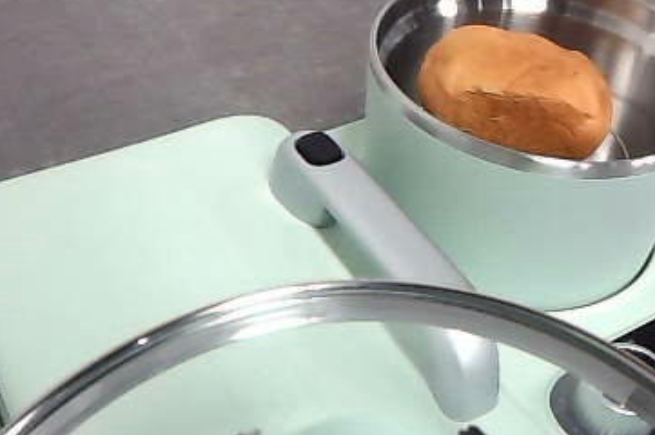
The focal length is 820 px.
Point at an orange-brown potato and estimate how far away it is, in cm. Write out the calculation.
Position in the image: (514, 93)
Endpoints: (423, 61), (613, 118)
Apparent size = √((613 − 423)² + (118 − 61)²) = 198 px
Real size ≈ 9.0 cm
Depth = focal length × real size / apparent size = 820 × 9.0 / 198 = 37.3 cm
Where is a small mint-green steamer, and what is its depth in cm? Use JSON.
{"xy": [541, 180], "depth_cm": 32.2}
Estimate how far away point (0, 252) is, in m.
0.34
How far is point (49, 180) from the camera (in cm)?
37.4
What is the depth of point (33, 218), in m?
0.36
